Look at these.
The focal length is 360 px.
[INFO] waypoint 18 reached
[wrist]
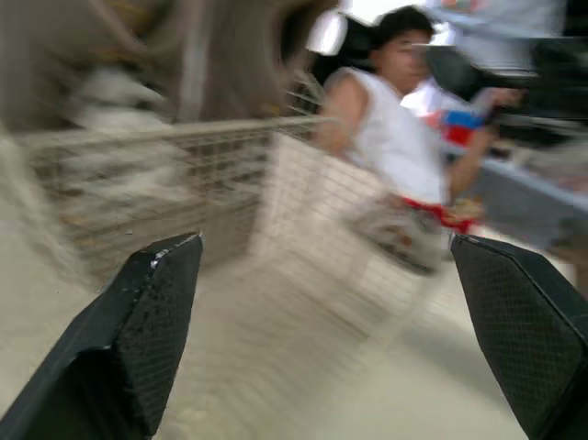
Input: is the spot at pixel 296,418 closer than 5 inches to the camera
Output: nope
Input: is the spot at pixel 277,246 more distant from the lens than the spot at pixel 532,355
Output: yep
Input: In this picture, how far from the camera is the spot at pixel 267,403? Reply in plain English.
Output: The spot at pixel 267,403 sits about 10.7 inches away.
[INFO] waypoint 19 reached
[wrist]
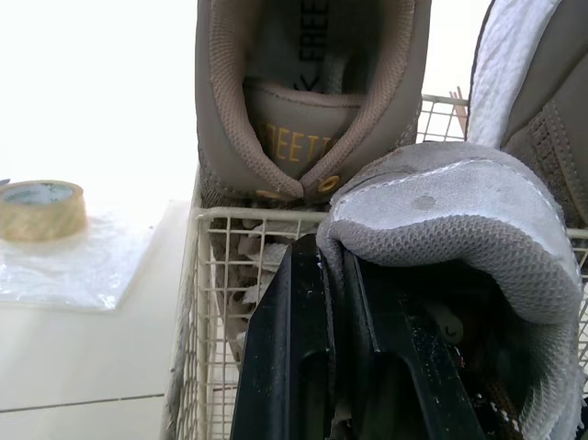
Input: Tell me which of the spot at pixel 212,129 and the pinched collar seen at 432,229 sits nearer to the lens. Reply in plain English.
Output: The pinched collar seen at 432,229, I think.
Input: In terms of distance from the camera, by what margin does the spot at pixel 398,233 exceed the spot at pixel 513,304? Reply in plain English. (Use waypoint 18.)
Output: 16.1 inches.
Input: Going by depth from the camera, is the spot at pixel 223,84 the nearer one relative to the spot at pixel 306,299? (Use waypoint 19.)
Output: nope
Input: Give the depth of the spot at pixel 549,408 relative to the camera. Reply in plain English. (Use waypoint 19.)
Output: 2.4 inches or so.
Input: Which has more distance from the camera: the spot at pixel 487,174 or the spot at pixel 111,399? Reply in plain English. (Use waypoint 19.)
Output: The spot at pixel 111,399 is further.
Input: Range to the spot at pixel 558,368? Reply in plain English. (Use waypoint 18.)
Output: Around 2.4 inches.
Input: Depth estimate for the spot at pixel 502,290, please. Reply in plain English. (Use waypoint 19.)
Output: About 2.7 inches.
